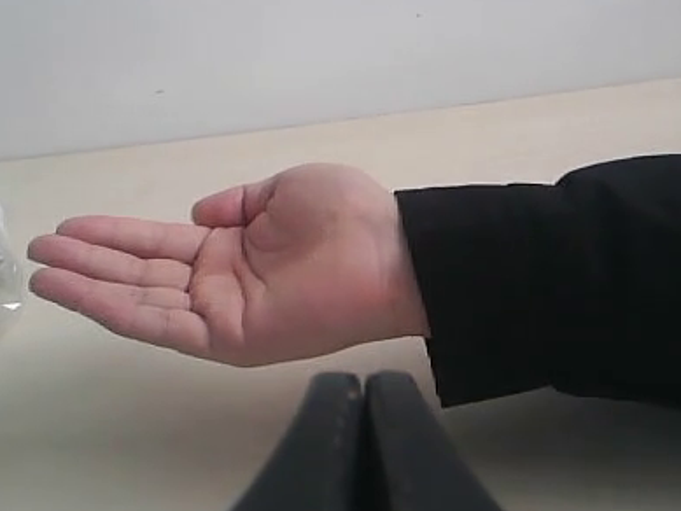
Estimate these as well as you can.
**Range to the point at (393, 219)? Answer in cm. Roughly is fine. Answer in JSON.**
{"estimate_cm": 31}

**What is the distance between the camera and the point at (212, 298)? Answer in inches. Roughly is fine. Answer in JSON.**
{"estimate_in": 12}

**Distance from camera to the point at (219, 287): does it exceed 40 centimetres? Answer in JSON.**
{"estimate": false}

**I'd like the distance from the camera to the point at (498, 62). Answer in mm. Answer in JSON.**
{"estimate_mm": 653}

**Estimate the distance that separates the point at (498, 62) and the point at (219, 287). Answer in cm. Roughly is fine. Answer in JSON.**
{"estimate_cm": 41}

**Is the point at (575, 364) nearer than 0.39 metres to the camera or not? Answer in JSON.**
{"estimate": true}

